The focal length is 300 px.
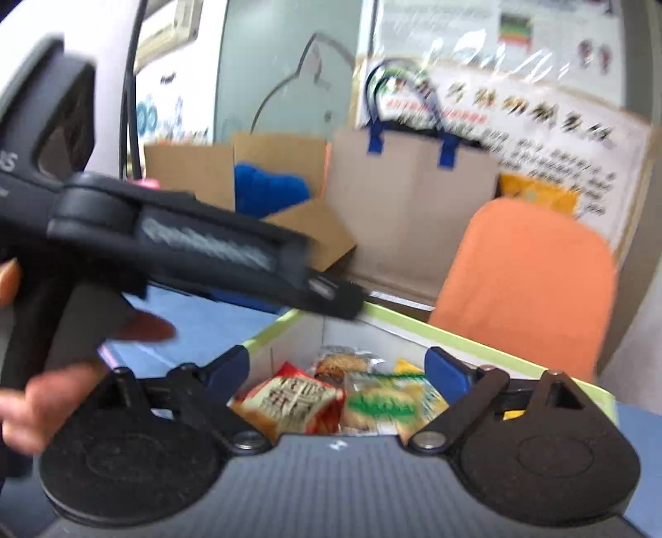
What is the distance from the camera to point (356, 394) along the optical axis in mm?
192

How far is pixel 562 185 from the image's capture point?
68.5cm

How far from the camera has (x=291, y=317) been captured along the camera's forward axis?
0.802 feet

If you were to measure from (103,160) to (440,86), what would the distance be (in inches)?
38.18

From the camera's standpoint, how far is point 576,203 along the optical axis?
67.9 centimetres

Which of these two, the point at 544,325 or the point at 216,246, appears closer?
the point at 216,246

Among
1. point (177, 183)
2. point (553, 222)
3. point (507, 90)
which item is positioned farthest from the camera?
point (507, 90)

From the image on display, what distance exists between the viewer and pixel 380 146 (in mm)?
703

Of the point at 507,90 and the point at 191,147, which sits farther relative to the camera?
the point at 507,90

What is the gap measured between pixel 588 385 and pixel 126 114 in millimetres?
962

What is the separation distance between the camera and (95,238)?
0.07 meters

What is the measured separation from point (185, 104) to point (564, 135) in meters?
1.84

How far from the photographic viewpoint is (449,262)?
2.344ft

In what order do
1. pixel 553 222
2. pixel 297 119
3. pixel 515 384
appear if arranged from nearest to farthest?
pixel 515 384
pixel 553 222
pixel 297 119

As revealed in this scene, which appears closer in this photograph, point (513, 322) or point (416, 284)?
point (513, 322)

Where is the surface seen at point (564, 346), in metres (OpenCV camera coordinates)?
(0.446, 0.140, 0.485)

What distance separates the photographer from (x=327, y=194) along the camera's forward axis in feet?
2.63

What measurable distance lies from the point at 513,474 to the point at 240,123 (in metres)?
1.53

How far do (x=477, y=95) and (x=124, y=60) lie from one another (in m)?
0.96

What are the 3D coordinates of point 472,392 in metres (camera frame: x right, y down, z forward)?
(0.036, 0.032, 0.075)

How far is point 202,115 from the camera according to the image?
1.40 meters

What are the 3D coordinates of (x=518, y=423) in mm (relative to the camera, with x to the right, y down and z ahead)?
(40, 33, 56)

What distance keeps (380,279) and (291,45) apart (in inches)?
39.92
